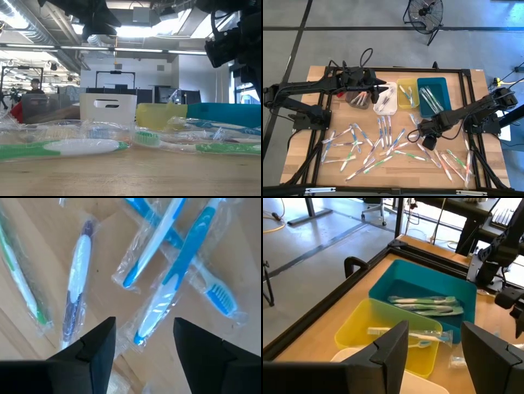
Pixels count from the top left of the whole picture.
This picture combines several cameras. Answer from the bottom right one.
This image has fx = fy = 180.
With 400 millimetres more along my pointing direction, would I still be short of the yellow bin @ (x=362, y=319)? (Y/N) N.
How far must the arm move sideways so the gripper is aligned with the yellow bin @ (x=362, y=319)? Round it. 0.14 metres left or so.
